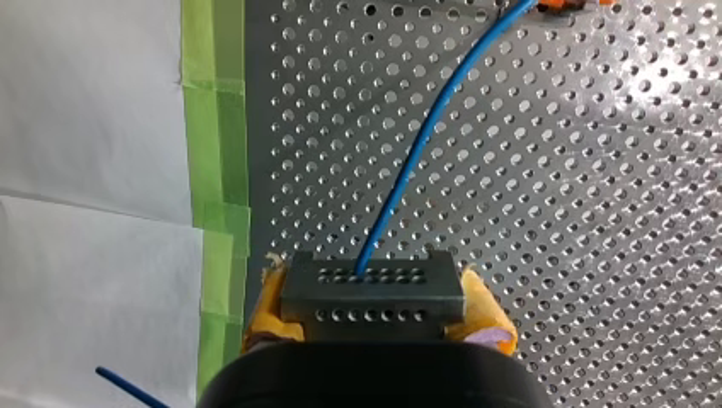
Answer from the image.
So how far away from us is pixel x=188, y=228 in this picture (centimeters)?
44.8
What depth would a depth sensor at the camera report for pixel x=472, y=135 (centimeters)?
39.2
how far away is pixel x=271, y=46 from the camera in this shot
In centimeters, please.
39.0
